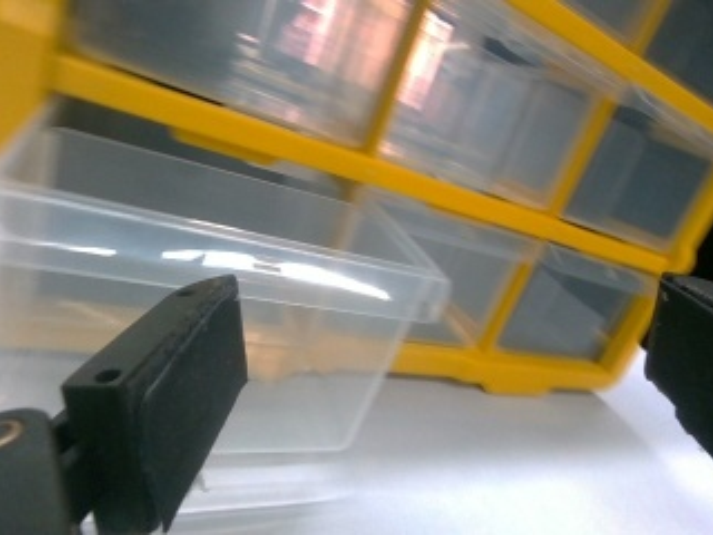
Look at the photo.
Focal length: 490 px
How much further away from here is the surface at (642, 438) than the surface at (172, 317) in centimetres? 24.4 cm
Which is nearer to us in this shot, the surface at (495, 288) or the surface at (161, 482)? the surface at (161, 482)
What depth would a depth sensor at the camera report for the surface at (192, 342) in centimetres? 7.9 cm
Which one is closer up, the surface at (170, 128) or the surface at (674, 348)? the surface at (674, 348)
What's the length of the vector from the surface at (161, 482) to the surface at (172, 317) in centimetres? 2.5 cm
